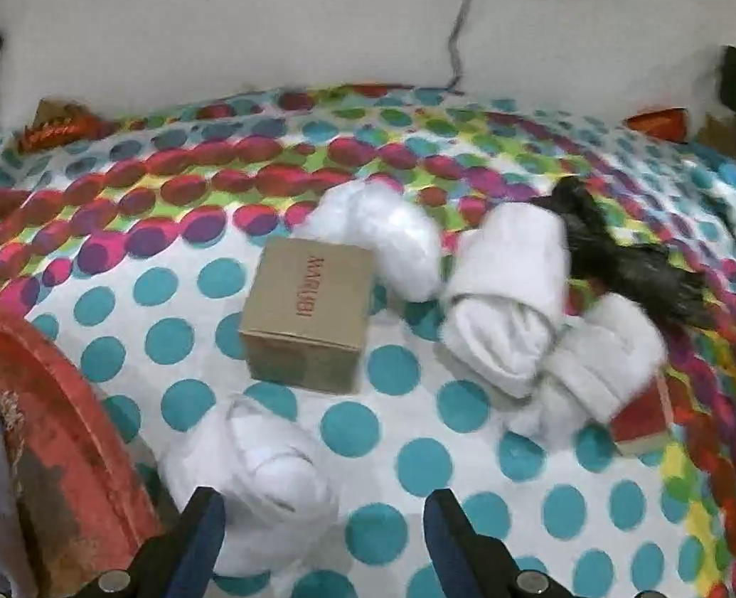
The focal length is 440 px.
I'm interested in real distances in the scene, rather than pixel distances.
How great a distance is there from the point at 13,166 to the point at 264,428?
30.6 cm

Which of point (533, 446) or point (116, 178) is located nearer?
point (533, 446)

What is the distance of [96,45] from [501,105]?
1.055 feet

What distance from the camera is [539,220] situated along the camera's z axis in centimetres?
17.6

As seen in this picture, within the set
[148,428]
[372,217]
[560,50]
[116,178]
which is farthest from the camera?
[560,50]

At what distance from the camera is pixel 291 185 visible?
0.249 m

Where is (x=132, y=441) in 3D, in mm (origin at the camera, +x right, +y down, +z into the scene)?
(-98, 57, 155)

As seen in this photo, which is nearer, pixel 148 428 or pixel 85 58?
pixel 148 428

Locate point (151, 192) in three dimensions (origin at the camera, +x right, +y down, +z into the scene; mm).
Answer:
(-128, -70, 239)

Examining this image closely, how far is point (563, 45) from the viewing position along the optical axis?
0.307m

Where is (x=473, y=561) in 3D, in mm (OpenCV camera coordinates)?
(23, 52, 76)

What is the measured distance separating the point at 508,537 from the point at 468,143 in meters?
0.253

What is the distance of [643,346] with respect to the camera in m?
0.145

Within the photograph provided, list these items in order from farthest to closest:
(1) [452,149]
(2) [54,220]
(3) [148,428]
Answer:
(1) [452,149] > (2) [54,220] > (3) [148,428]

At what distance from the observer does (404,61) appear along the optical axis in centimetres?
31.4

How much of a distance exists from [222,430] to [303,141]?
0.211 meters

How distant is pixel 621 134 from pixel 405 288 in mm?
340

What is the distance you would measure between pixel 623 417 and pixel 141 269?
24.2 centimetres

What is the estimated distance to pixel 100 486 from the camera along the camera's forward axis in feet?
0.460

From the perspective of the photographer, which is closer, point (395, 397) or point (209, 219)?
point (395, 397)

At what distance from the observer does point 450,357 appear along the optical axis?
196 mm

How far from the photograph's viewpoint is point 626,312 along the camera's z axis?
0.157 metres

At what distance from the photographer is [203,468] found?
0.385 ft
